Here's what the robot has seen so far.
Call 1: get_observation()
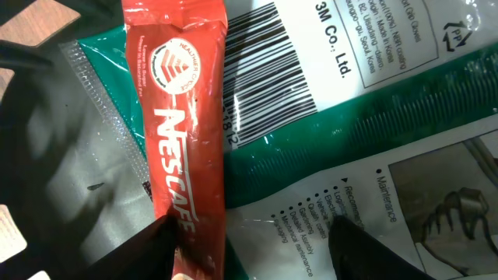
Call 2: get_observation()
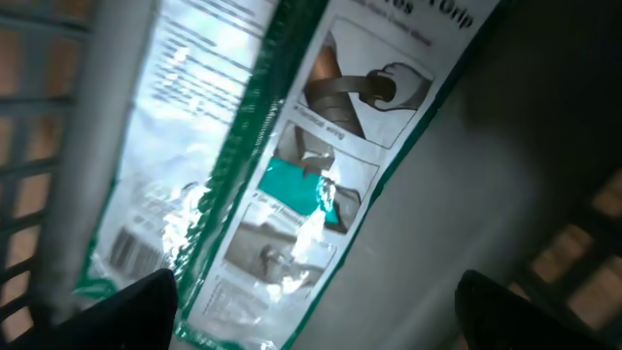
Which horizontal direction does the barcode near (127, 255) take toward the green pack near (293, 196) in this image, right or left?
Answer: right
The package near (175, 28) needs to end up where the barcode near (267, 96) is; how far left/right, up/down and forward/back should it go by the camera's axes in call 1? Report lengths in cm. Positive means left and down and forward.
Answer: [-2.7, 1.8, 1.2]
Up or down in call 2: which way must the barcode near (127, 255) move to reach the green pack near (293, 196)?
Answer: up
